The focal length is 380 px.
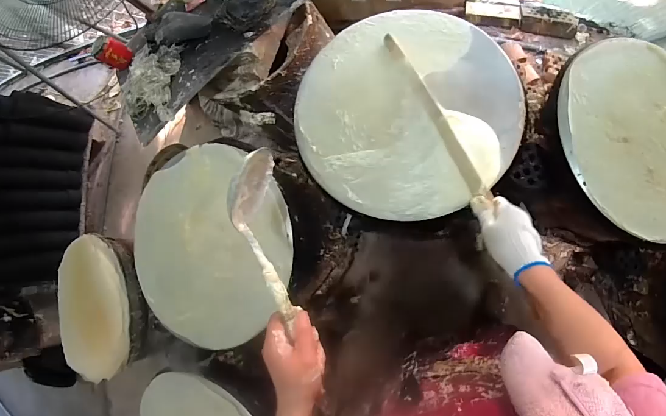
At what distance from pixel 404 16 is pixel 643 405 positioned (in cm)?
68.9

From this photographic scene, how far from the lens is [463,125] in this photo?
54.7 centimetres

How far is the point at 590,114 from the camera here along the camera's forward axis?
1.680ft

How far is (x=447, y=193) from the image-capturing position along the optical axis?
1.915ft

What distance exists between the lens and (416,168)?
588 mm

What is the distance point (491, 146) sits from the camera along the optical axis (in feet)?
1.801

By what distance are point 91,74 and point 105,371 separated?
2077 millimetres

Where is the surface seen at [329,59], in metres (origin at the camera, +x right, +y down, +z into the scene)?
(-0.014, -0.272, 0.650)

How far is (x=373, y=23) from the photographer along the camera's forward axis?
0.635 meters

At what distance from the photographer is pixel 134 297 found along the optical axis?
832mm

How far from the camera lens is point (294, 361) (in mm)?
385

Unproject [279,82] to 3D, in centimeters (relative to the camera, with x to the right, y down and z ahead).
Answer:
(-12.9, -28.7, 82.1)

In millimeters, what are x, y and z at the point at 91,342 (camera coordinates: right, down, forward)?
(-641, 308, 776)

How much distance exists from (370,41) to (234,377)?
723 millimetres

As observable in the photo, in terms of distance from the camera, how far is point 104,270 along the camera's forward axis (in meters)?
0.775
